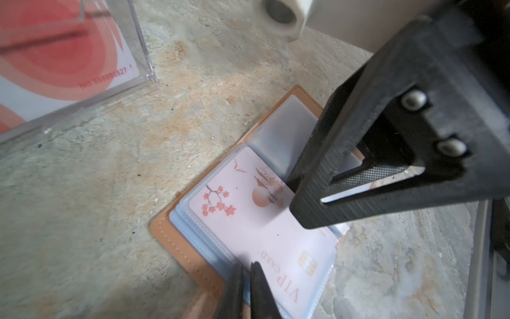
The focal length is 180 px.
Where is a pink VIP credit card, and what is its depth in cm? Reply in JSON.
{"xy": [241, 203], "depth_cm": 11.3}
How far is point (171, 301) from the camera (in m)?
0.089
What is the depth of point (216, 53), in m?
0.161
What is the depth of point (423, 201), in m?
0.073
